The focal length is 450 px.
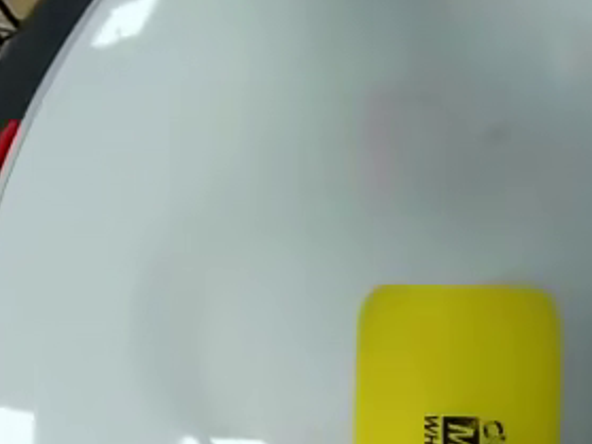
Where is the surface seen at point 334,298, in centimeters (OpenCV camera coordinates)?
(1.5, 3.1, 18.0)

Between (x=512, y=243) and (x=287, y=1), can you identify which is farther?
(x=287, y=1)

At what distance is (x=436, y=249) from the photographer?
176mm

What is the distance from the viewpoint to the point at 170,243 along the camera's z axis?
0.215 metres

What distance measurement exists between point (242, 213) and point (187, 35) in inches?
6.30

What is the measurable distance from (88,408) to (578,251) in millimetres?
241

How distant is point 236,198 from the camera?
214 mm

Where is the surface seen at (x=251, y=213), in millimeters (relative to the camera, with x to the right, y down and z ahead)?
(-21, -4, 208)

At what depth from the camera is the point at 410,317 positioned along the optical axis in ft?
0.308

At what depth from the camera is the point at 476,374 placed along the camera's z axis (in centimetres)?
8.4

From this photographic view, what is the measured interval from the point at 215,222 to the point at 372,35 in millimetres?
133

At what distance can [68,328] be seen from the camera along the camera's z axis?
21.7 cm

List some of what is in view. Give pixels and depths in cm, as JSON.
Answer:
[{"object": "board", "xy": [402, 128], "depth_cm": 20.7}]

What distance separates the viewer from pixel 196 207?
219 mm

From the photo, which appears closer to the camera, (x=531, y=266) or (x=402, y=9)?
(x=531, y=266)

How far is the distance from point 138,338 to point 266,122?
12.1 centimetres

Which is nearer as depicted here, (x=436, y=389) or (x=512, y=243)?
(x=436, y=389)

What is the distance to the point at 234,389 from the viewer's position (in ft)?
0.577
